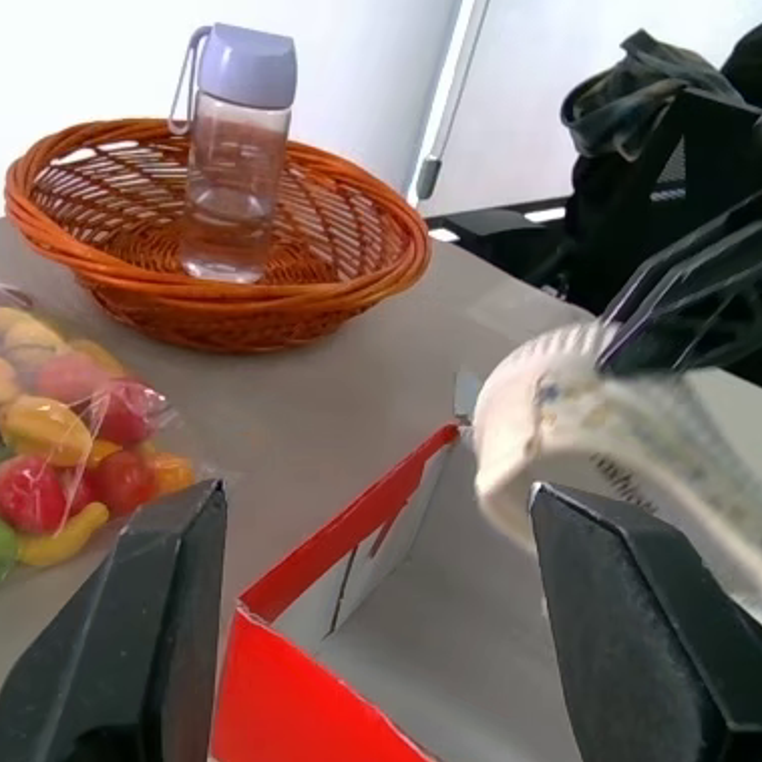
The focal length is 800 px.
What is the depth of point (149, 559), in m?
0.07
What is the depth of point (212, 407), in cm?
43.8
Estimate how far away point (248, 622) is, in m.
0.23
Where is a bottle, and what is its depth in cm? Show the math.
Location: (230, 127)
Endpoints: (190, 152), (285, 155)
Size in the image = √((285 - 190)² + (155 - 152)²) = 95 px
Actual size ≈ 5.9 cm
Depth = focal length · actual size / size in the image = 800 · 5.9 / 95 = 49.7 cm
